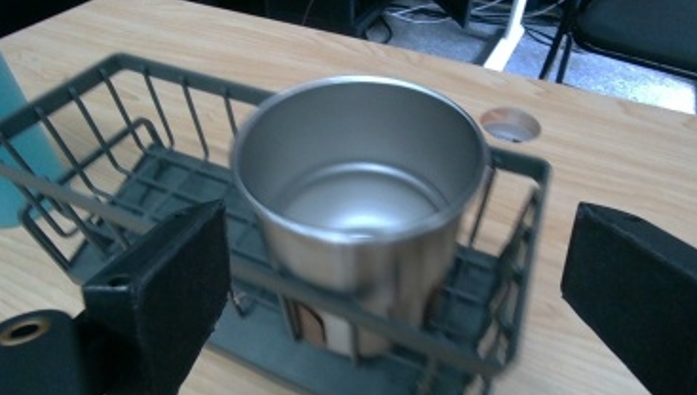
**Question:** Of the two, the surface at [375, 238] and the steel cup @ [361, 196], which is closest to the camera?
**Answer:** surface at [375, 238]

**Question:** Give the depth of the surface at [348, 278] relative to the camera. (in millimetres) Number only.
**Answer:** 118

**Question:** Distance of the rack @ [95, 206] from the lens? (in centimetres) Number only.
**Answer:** 15.6

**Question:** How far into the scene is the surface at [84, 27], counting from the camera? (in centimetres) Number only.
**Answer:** 49.3

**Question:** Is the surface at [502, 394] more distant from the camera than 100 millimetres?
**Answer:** Yep

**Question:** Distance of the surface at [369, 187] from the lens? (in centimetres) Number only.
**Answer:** 17.8

